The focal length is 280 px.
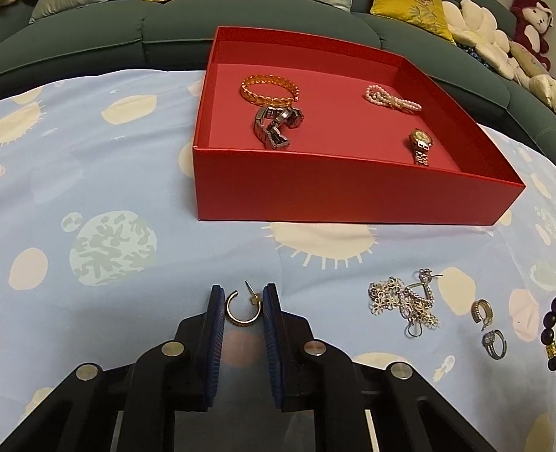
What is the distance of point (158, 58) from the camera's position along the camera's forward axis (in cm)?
65.5

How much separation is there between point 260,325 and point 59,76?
0.97 metres

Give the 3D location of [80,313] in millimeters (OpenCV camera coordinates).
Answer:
(-93, 43, 106)

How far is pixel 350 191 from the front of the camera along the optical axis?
14.2cm

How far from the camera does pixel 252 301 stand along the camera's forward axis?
128 mm

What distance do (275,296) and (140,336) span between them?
62 millimetres

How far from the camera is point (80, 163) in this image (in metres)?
0.16

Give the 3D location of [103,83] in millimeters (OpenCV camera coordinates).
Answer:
(-185, -157, 236)

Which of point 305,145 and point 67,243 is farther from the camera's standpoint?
point 305,145

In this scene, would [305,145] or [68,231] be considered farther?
[305,145]

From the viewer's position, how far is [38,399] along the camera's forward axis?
0.07 meters

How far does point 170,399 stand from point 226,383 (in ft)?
0.15

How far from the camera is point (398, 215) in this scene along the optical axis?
0.540 ft

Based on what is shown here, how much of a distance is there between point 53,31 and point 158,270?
0.99 m

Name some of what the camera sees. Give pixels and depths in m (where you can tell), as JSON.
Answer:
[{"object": "red box", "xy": [358, 197], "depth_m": 0.146}, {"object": "gold watch", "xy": [421, 144], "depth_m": 0.225}, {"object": "gold hoop earring", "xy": [242, 309]}, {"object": "pink pearl bracelet", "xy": [392, 99]}, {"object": "silver watch", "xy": [276, 126]}, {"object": "orange bracelet", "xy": [270, 90]}]

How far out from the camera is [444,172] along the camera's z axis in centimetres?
13.7

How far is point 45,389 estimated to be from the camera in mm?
78

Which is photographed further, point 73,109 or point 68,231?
point 73,109
